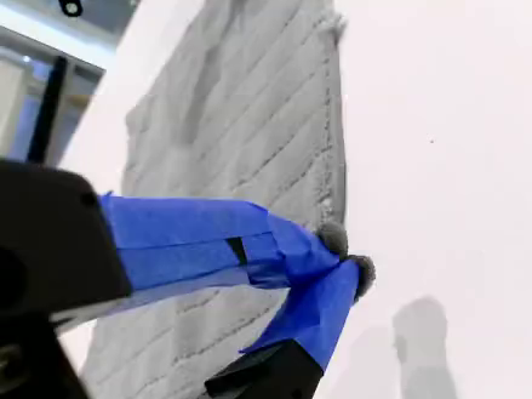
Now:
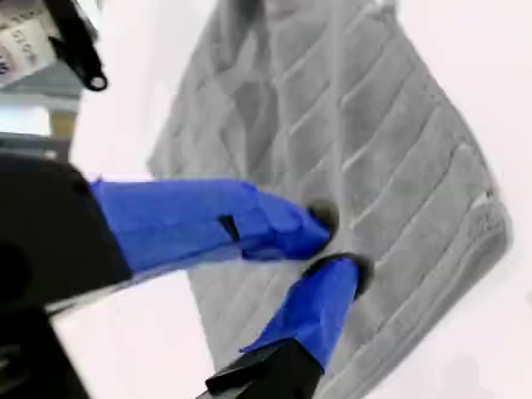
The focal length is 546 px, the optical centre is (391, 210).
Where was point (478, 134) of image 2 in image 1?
[342, 160]
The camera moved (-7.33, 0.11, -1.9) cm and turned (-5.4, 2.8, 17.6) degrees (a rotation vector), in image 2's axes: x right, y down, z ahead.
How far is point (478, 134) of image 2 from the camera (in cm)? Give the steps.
In image 1: (342, 160)
Lens distortion: small
Without the rotation = (342, 160) rotated by (5.4, -2.8, -17.6) degrees = (294, 130)
Shift in x = 294 - 478 = -184 px
Pixels from centre = 294 - 391 = -97 px
Depth = (focal length * move right - pixels from centre * move ahead) / shift = (546 * (-7.33) - (-97) * (-1.9)) / (-184) = (-4002.18 - 184.3) / (-184) = -4186.48 / (-184) = 22.8 cm
